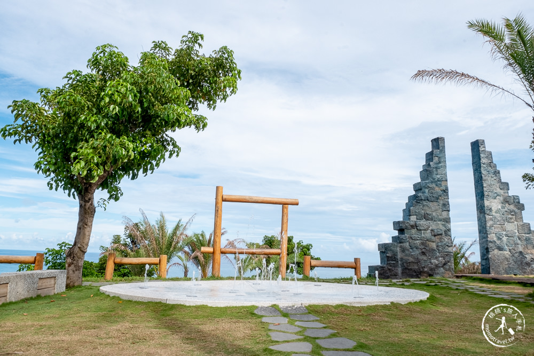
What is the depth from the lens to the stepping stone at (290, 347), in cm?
312.1
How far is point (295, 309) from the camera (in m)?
4.477
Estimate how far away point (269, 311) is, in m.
4.344
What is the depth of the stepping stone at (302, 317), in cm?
421.9
